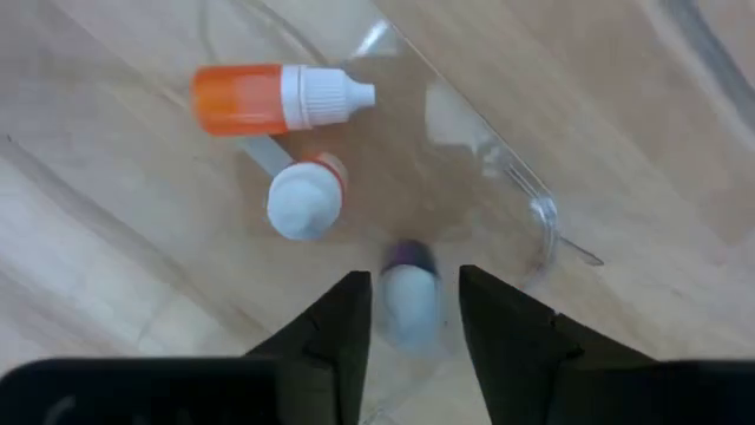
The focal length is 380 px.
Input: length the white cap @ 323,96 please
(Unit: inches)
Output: 1.0 in.
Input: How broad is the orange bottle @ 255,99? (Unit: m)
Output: 0.017 m.
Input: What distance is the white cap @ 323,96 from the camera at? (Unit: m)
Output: 0.101 m.
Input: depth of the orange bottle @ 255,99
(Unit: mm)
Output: 99 mm.
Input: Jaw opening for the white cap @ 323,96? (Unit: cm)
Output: 1.4 cm.
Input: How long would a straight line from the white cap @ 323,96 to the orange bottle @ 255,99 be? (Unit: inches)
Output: 0.7 in.
